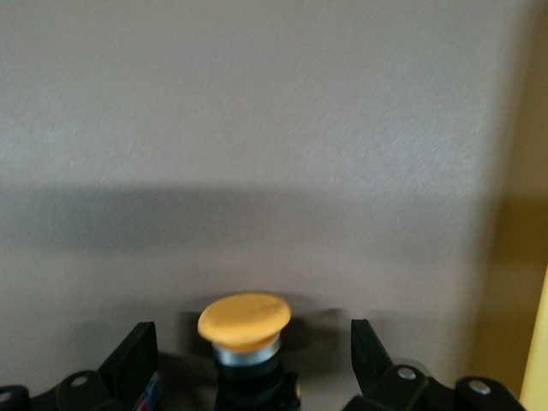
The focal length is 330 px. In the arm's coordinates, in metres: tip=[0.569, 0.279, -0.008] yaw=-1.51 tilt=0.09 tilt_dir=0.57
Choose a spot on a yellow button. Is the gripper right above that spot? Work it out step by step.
Yellow button: pixel (243, 330)
Spot straight below the gripper: (254, 327)
Offset right in the picture ≈ -0.001 m
Offset up in the picture ≈ 0.012 m
Picture right, in the arm's axes = (cos(yaw), sin(yaw)) = (cos(-1.51), sin(-1.51)) = (0.061, -0.998)
Picture up, in the arm's axes = (-sin(yaw), cos(yaw)) = (0.998, 0.061)
Move = offset right * picture right + offset up * picture up = -0.001 * (0.061, -0.998) + 0.012 * (0.998, 0.061) = (0.012, 0.002) m
New position = tip + move = (0.569, 0.279) + (0.012, 0.002) = (0.581, 0.281) m
Distance to move = sqrt(0.012^2 + 0.002^2) = 0.012 m
Lined up (within 0.02 m)? 0.012 < 0.02, so yes
